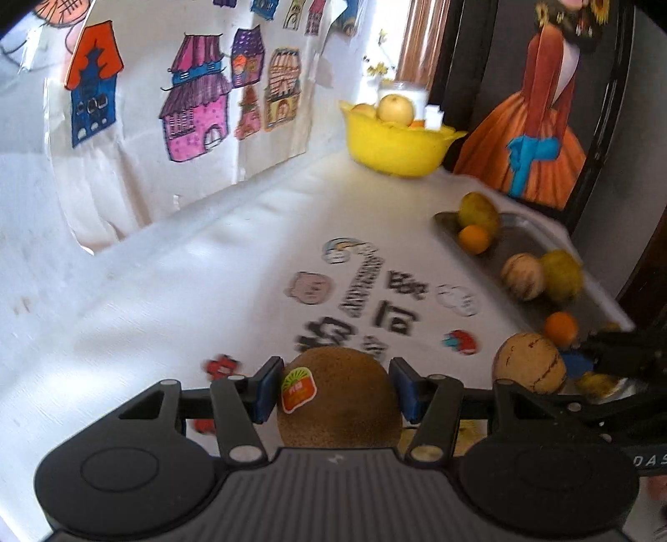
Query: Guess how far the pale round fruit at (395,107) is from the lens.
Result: 37.2 cm
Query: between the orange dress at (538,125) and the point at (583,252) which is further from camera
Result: The point at (583,252)
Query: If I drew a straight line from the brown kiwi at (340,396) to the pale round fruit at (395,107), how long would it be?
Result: 39.7 cm
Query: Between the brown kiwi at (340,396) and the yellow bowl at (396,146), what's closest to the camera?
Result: The brown kiwi
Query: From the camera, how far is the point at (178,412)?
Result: 7.7 cm
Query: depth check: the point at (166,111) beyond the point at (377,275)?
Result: No
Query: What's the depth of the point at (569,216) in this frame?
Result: 101.3 cm
